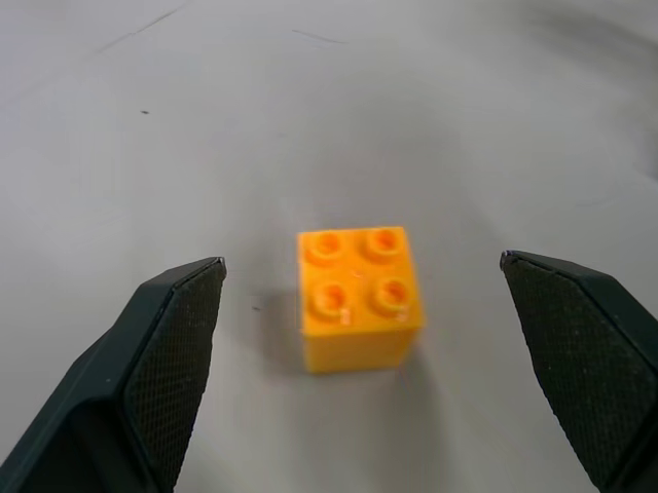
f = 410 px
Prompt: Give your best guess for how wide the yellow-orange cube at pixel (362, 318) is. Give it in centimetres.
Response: 3.2 cm.

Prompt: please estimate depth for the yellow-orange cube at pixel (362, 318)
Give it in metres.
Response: 0.107 m.

